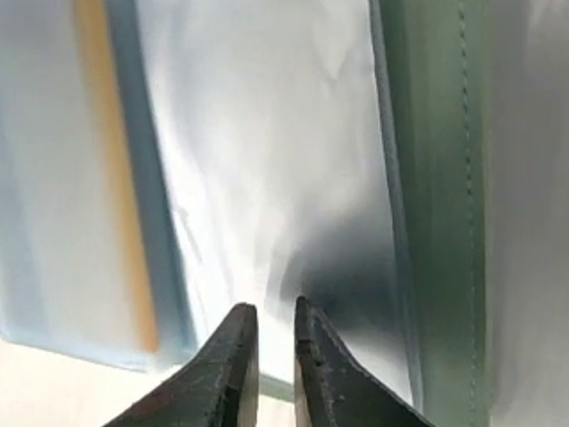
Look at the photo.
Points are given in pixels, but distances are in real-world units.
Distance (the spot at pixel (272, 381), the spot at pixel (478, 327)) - 5 centimeters
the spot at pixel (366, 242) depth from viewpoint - 14 centimeters
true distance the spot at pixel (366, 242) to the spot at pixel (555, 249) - 4 centimeters
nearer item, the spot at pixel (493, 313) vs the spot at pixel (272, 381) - The spot at pixel (493, 313)
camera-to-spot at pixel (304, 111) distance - 13 centimeters
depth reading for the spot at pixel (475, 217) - 13 centimeters
